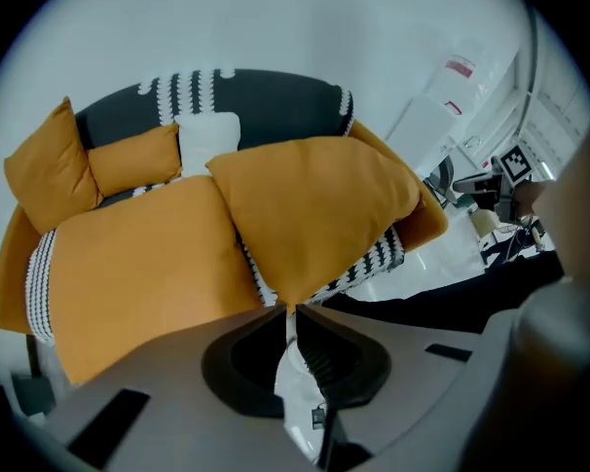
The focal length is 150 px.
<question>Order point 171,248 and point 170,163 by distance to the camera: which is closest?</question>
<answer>Point 171,248.</answer>
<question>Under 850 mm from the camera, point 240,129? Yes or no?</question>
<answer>Yes.</answer>
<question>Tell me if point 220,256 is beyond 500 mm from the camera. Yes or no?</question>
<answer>No.</answer>
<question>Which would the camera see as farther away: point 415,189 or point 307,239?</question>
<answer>Point 415,189.</answer>
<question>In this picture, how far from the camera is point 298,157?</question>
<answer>319 mm.</answer>
